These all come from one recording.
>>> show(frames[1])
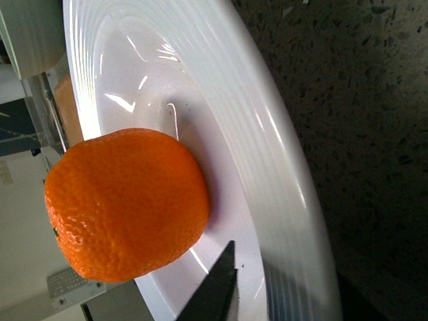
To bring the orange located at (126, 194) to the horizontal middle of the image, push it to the right.
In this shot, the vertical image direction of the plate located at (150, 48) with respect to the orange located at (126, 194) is up.
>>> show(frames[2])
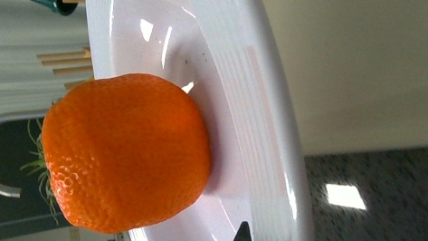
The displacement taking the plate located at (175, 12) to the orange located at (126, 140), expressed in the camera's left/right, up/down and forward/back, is 1.6 centimetres to the left, 5.5 centimetres down and 2.0 centimetres back.
